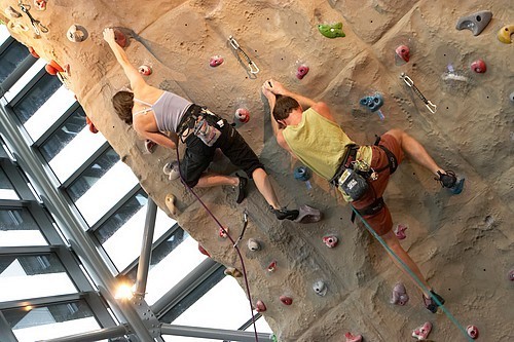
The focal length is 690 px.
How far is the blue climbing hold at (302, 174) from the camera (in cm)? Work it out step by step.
Endpoints: (293, 173), (311, 173)
Real size ≈ 11.7 cm
Apparent size = 311 - 293 = 18 px
Distance from the camera = focal length * real size / apparent size = 690 * 11.7 / 18 = 448.5 cm
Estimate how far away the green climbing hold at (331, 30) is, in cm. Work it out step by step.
Endpoints: (319, 32), (343, 29)
Real size ≈ 15.5 cm
Apparent size = sqrt((343 - 319)^2 + (32 - 29)^2) = 24 px
Distance from the camera = focal length * real size / apparent size = 690 * 15.5 / 24 = 445.6 cm
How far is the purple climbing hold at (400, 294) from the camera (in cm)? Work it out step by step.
Endpoints: (399, 282), (399, 305)
Real size ≈ 14.8 cm
Apparent size = 305 - 282 = 23 px
Distance from the camera = focal length * real size / apparent size = 690 * 14.8 / 23 = 444.0 cm
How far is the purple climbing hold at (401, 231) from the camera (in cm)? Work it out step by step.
Endpoints: (400, 224), (400, 240)
Real size ≈ 10.2 cm
Apparent size = 240 - 224 = 16 px
Distance from the camera = focal length * real size / apparent size = 690 * 10.2 / 16 = 439.9 cm
